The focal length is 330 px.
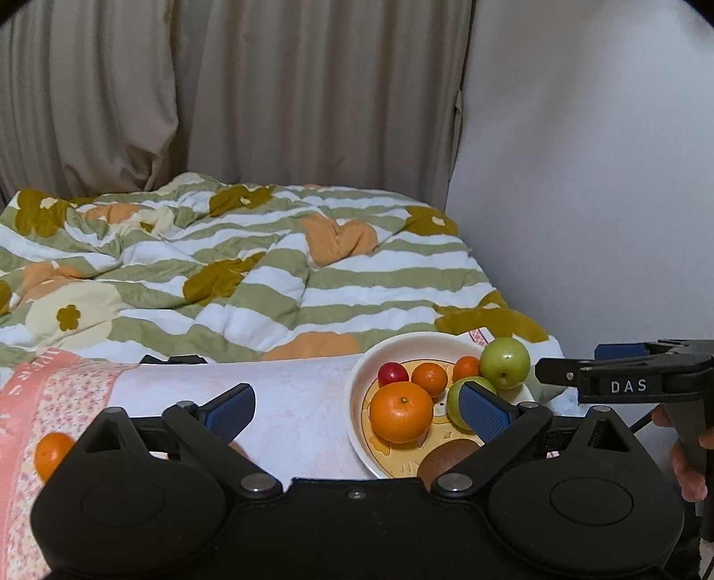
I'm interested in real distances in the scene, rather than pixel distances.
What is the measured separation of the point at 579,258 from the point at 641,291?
203mm

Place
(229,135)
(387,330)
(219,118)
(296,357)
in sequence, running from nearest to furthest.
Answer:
(296,357) < (387,330) < (219,118) < (229,135)

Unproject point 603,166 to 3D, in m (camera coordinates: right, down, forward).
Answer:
(0.572, -0.334, 0.561)

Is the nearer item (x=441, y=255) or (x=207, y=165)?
(x=441, y=255)

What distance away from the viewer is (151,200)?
967mm

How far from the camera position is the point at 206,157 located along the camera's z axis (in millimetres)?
1142

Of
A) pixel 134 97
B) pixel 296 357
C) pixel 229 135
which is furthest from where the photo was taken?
pixel 229 135

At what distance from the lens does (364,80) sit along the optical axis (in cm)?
104.9

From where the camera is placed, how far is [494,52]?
2.678 ft

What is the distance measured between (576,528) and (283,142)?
1.40 m

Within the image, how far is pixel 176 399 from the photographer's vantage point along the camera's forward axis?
0.30 m

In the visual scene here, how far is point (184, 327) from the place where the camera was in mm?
619

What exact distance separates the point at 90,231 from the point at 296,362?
854mm

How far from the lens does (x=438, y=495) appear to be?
5.9 cm

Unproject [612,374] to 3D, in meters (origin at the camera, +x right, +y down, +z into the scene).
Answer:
(0.140, 0.035, 0.140)

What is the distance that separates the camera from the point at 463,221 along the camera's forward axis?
1.23m

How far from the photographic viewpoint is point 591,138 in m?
0.57

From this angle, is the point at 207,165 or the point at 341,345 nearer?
the point at 341,345

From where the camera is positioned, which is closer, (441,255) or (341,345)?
(341,345)

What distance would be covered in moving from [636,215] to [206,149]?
1.41 metres

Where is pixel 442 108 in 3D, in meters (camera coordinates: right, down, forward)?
(0.340, -0.810, 1.124)

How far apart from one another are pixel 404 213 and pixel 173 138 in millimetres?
933

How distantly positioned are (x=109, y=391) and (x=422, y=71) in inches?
54.48
